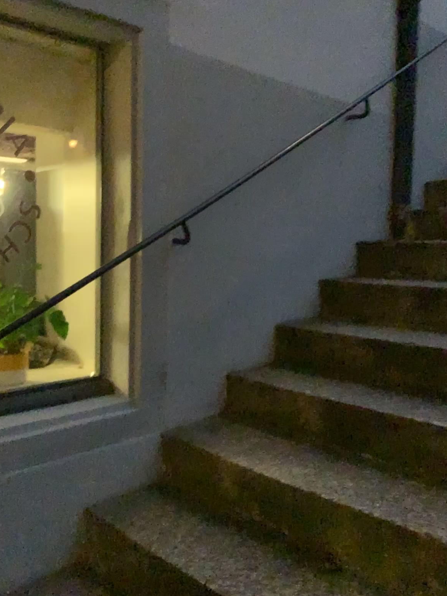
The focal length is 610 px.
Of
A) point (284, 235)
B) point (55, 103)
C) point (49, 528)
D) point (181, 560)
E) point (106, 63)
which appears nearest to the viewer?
point (181, 560)

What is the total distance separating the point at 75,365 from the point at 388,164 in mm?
1921

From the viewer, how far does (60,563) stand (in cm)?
195

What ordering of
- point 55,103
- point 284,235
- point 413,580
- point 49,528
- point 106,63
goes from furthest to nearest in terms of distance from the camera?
point 284,235
point 55,103
point 106,63
point 49,528
point 413,580

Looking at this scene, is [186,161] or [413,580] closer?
[413,580]

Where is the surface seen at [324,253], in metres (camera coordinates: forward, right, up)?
(2.85, 0.47, 0.21)

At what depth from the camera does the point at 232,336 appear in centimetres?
246

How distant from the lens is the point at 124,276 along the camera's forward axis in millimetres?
2168

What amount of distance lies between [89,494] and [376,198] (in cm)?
202

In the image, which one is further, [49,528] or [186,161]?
[186,161]

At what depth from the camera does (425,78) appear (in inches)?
133

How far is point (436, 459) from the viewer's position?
1809 mm

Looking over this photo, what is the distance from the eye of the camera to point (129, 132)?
6.84 feet

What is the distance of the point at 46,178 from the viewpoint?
2717 millimetres

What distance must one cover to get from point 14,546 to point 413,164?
268 centimetres

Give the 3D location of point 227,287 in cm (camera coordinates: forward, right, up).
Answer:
(241, 2, 4)

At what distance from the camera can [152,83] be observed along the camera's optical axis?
2.07 metres

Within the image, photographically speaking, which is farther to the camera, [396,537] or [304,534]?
[304,534]

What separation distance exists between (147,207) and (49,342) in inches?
26.1

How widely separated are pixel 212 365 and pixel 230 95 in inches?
41.3

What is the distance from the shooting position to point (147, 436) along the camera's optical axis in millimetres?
2191

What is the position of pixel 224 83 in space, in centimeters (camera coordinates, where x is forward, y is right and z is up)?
(231, 0, 82)

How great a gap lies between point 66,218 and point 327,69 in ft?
4.45
